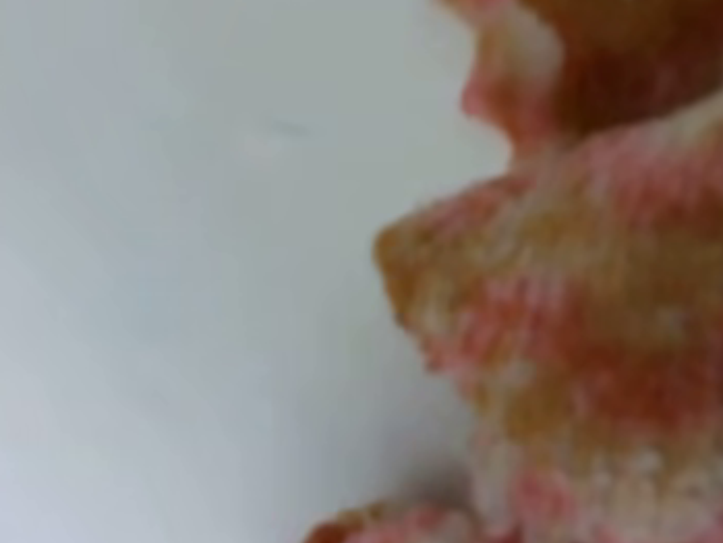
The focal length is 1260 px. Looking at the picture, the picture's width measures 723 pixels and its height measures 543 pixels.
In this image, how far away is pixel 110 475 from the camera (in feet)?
0.563

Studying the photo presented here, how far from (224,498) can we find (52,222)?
4.3 centimetres

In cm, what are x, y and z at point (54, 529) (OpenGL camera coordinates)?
(-4.4, -3.7, -17.7)

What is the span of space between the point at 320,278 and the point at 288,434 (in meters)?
0.022

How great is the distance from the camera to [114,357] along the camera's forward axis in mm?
167

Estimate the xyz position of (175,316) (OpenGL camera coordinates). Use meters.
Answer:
(-0.024, -0.006, -0.163)

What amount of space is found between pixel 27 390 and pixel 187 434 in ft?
0.080

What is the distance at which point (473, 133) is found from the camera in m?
0.145

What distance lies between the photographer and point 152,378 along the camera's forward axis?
166 millimetres

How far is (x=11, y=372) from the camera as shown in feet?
0.565

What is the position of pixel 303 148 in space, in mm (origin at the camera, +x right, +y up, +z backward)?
(-7, 15, -152)

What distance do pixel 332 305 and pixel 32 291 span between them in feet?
0.140

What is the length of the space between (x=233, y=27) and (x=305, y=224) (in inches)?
0.99

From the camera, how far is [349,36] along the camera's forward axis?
0.147 metres

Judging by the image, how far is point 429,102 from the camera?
14.6 cm

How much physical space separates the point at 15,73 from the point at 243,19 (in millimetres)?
32

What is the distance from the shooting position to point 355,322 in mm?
156

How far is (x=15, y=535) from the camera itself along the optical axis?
0.179m
